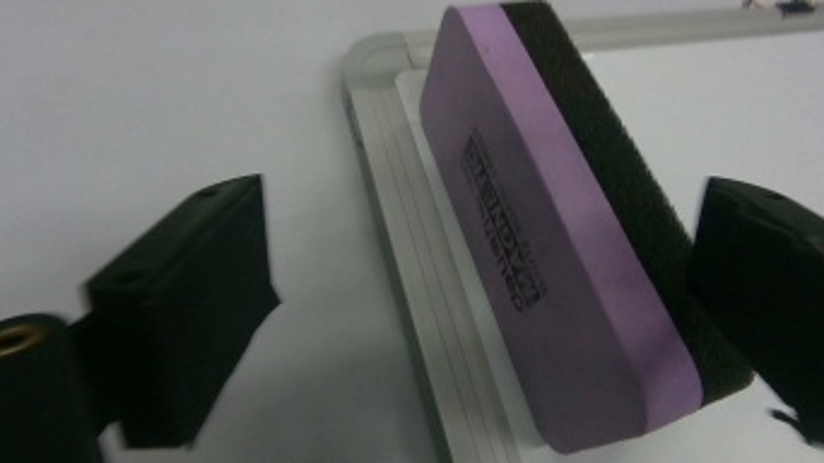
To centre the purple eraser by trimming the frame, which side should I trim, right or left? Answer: Left
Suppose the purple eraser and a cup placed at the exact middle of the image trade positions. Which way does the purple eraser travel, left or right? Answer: Left
